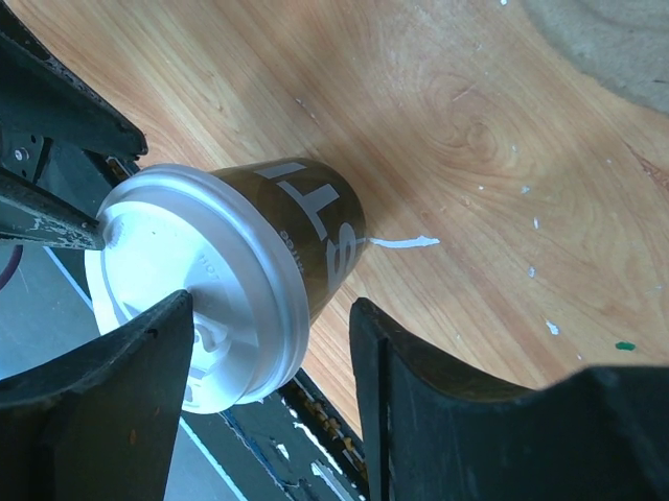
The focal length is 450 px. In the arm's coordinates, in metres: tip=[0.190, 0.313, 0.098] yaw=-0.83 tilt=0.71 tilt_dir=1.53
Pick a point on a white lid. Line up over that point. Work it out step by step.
White lid: at (193, 242)
Spot straight below the gripper: (271, 302)
Error right in the image ≈ -0.014 m
Error up in the image ≈ 0.025 m
Image right, in the arm's axes = (cos(yaw), sin(yaw)) = (cos(-0.83), sin(-0.83)) = (0.675, -0.738)
Image up, in the arm's axes = (-sin(yaw), cos(yaw)) = (0.738, 0.675)
Move = error right × image right + error up × image up = -0.014 × (0.675, -0.738) + 0.025 × (0.738, 0.675) = (0.009, 0.027) m
Target = tip + move = (0.190, 0.313) + (0.009, 0.027) = (0.199, 0.340) m
Length of the move = √(0.009² + 0.027²) = 0.028 m
Lined up before the move (within 0.02 m)? 0.028 ≥ 0.02, so no
